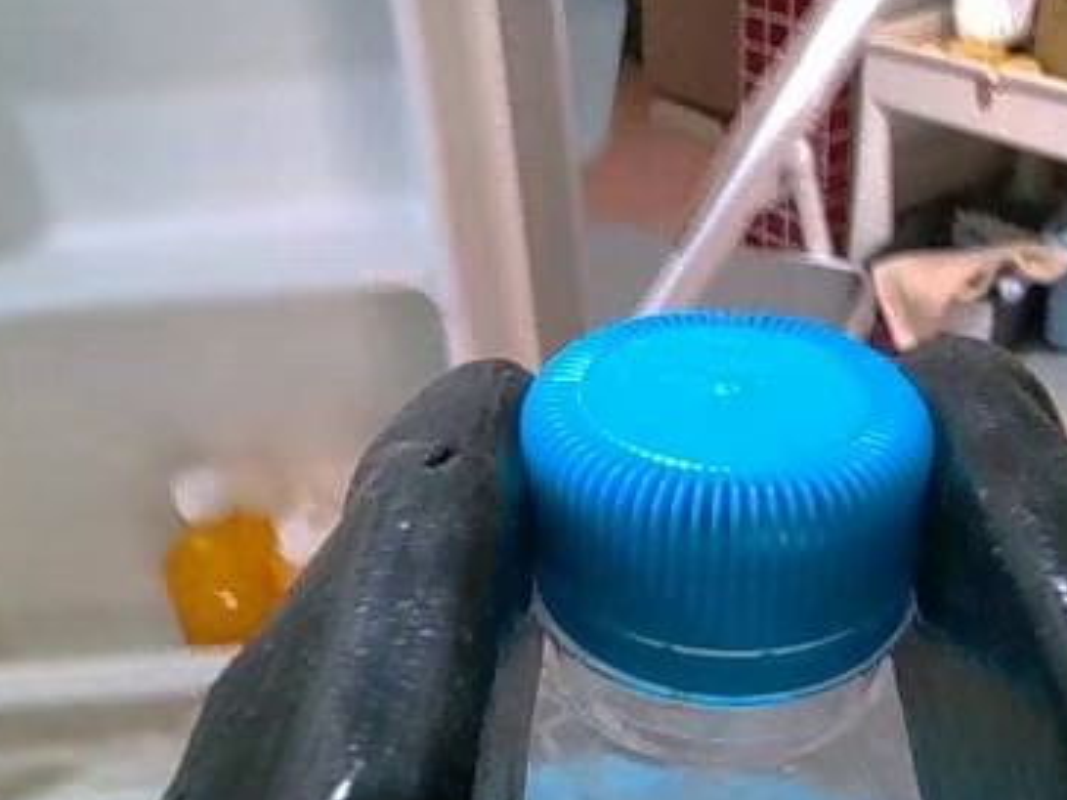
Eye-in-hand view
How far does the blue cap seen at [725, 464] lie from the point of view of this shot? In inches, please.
around 3.1 in
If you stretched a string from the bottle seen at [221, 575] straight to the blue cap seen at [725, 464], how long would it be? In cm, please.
around 63.6 cm
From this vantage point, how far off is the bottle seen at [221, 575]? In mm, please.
around 656 mm
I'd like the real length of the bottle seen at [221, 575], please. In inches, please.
around 3.9 in
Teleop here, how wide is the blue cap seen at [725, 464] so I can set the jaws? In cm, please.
around 2.7 cm
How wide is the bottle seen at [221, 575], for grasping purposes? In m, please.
around 0.060 m
